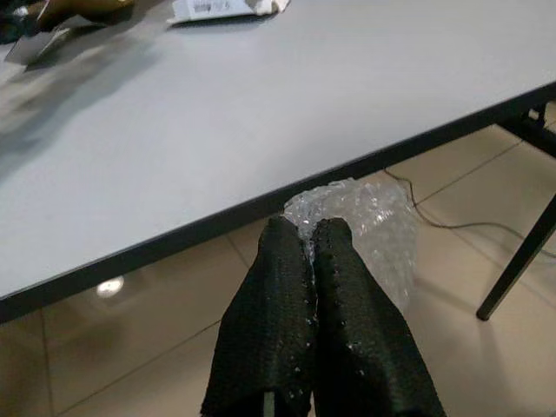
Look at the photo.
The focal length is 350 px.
Question: At what distance from the camera does the spot at pixel (37, 184) appear in centimetres? A rough figure will do.
Answer: 20

Question: I'd like the distance from the camera to the spot at pixel (494, 79). Measure in centimetres. A rough figure will do.
Answer: 22

Question: Please compare the spot at pixel (490, 94) and the spot at pixel (27, 301) and say which is nearer to the camera.
Answer: spot at pixel (27, 301)

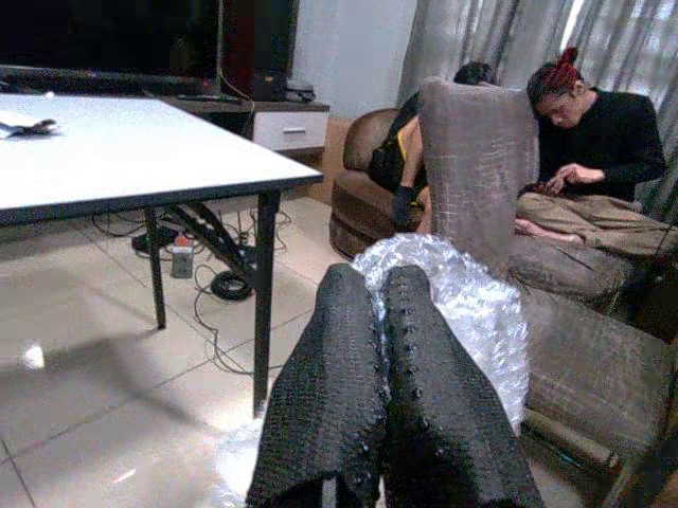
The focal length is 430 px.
Question: At what distance from the camera does the spot at pixel (127, 424) appear in centimetres? A rough figure will do.
Answer: 101

Question: I'd like the distance from the camera to the spot at pixel (608, 285). Measure in centimetres. A rough figure will do.
Answer: 113

Question: Please compare the spot at pixel (504, 143) and the spot at pixel (310, 326) and say which is nearer to the camera.
Answer: spot at pixel (310, 326)

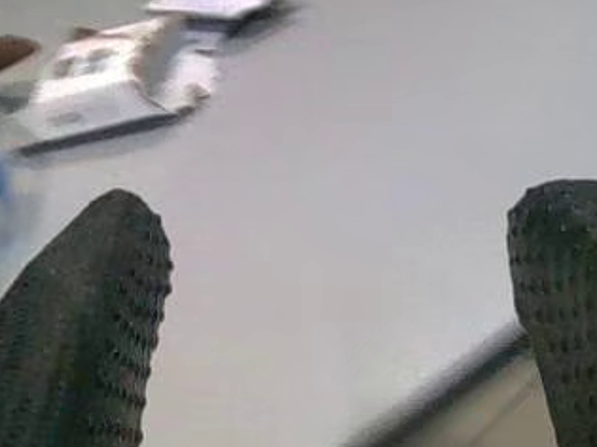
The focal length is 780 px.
Question: At what distance from the camera does the spot at pixel (141, 214) appear in centimetres? A rough figure will do.
Answer: 9

Question: I'd like the distance from the camera to the spot at pixel (290, 343). Measure in centimetres. A rough figure will do.
Answer: 26

Question: Please compare the spot at pixel (131, 228) and the spot at pixel (465, 377) and say which is nearer to the camera.
Answer: spot at pixel (131, 228)

